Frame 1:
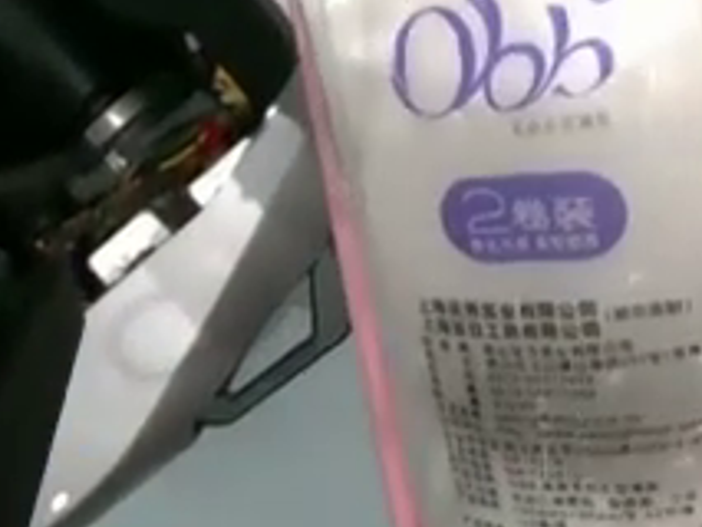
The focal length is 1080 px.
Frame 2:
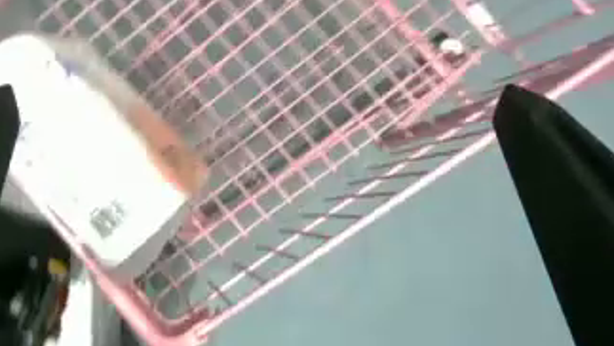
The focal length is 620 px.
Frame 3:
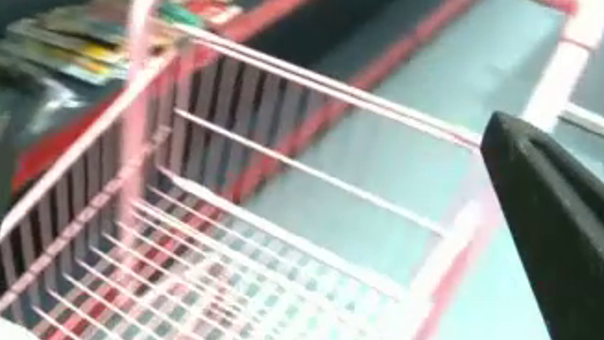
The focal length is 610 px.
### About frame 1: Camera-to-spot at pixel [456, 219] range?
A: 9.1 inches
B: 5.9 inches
B

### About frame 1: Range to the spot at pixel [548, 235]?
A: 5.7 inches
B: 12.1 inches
A

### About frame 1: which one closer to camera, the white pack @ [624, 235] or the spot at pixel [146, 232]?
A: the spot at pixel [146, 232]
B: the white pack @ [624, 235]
B

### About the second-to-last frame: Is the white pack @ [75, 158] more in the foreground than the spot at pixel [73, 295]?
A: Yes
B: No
A

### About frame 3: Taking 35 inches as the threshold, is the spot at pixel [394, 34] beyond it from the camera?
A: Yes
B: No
A

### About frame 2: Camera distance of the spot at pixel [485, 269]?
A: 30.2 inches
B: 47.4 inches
B

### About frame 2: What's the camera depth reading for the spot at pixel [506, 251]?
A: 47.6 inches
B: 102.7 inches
A

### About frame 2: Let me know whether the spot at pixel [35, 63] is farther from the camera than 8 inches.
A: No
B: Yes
B

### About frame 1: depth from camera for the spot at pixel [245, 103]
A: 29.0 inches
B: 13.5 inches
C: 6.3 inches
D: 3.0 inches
A

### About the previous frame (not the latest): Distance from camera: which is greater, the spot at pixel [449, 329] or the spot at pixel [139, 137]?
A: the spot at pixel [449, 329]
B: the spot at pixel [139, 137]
A

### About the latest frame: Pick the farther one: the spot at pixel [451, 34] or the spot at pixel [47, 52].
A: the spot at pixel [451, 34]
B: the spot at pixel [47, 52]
A

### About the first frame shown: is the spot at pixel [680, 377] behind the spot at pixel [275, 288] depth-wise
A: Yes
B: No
B

